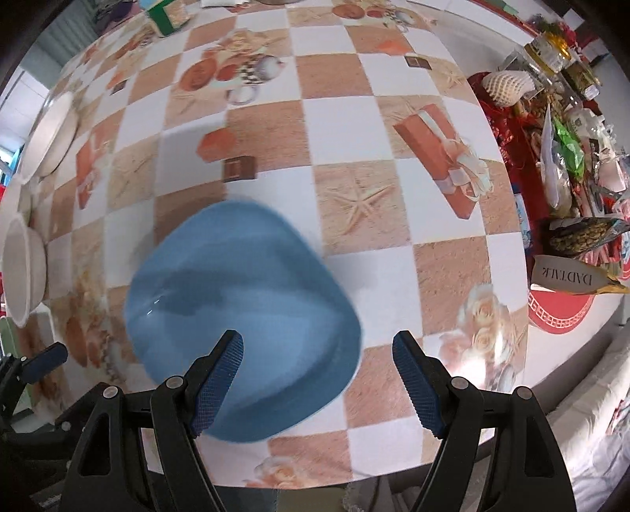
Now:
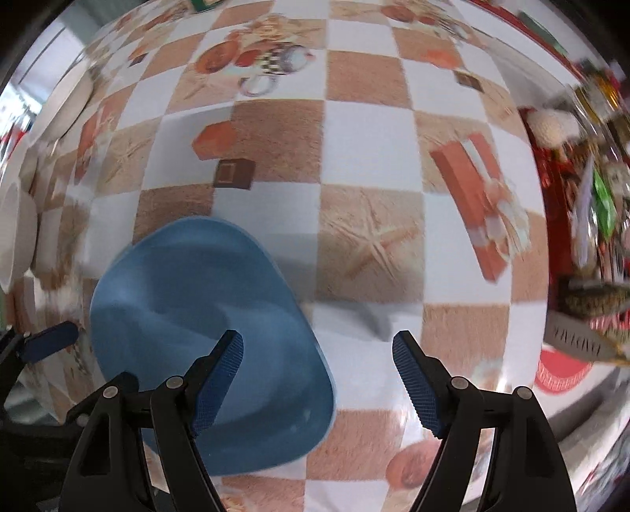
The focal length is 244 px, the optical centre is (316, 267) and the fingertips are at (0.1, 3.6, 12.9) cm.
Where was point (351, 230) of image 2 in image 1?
[343, 196]
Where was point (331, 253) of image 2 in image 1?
[330, 217]
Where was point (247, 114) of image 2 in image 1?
[239, 120]
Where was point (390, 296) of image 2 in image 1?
[383, 242]
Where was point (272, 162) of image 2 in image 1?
[269, 155]
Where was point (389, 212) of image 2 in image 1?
[370, 178]
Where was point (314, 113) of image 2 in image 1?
[295, 111]
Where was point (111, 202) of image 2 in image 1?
[126, 213]
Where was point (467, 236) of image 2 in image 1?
[437, 186]
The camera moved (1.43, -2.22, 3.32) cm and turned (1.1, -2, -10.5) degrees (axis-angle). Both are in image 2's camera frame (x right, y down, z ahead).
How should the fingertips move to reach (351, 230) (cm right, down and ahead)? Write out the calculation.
Match in image 1: (343, 196)
Lens distortion: too large to triangulate
Estimated depth ≈ 14.1 cm
Right of the camera = (x - centre x) × depth / focal length = (351 - 316) × 14.1 / 244 = 2.0 cm
Down from the camera = (y - centre y) × depth / focal length = (230 - 267) × 14.1 / 244 = -2.1 cm
From the fingertips = (right, down, depth) - fingertips = (2.0, -2.1, 14.1) - (0.1, 3.6, 12.9) = (1.9, -5.7, 1.2) cm
Would the fingertips close on that exact spot? no
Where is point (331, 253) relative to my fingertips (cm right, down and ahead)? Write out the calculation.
Match in image 1: (330, 217)
Lens distortion: small
Corrected for the turn = (330, 217) rotated by (-1.1, 2, 10.5) degrees = (347, 226)
Parallax in y = 226 - 253 = -27 px
Pixels from centre = 226 - 267 = -41 px
Depth = (focal length × move down - pixels from centre × move ahead) / parallax = (244 × (-2.22) - (-41) × 3.32) / (-27) = (-541.68 - (-136.12)) / (-27) = -405.56 / (-27) = 15.0 cm
Right of the camera = (x - centre x) × depth / focal length = (331 - 316) × 15.0 / 244 = 0.9 cm
Down from the camera = (y - centre y) × depth / focal length = (253 - 267) × 15.0 / 244 = -0.9 cm
From the fingertips = (right, down, depth) - fingertips = (0.9, -0.9, 15.0) - (0.1, 3.6, 12.9) = (0.8, -4.5, 2.1) cm
Would the fingertips close on that exact spot? no
